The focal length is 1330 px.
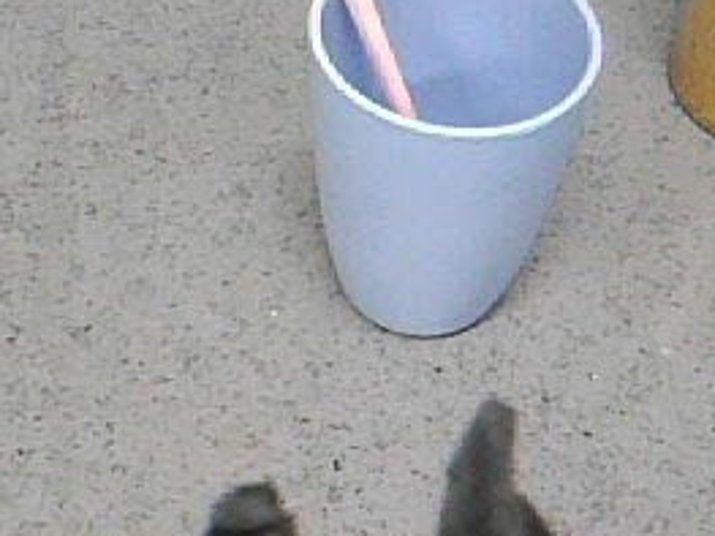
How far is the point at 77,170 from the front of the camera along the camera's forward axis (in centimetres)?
46.0

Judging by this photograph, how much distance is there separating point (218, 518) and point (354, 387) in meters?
0.30

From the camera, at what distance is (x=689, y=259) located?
0.45m

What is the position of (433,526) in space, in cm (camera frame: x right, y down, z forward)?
(2.2, 7.4, 38.0)

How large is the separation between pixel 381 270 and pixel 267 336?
0.163 ft

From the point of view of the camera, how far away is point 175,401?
40.2cm

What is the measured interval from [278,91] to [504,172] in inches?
6.50

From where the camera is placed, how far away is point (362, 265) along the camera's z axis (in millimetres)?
397

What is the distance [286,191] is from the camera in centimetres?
45.8

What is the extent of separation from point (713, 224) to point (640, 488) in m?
0.11

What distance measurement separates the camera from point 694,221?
1.504 feet

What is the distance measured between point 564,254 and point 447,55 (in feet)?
0.28

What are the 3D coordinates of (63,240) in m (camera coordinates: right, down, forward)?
(-0.096, -0.009, 0.440)

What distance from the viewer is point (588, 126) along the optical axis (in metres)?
0.49

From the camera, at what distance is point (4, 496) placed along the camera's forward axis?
14.97 inches

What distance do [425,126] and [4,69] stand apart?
0.22m

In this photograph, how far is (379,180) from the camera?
0.35 metres

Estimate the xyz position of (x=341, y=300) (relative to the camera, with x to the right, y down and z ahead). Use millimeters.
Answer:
(-5, 11, 430)
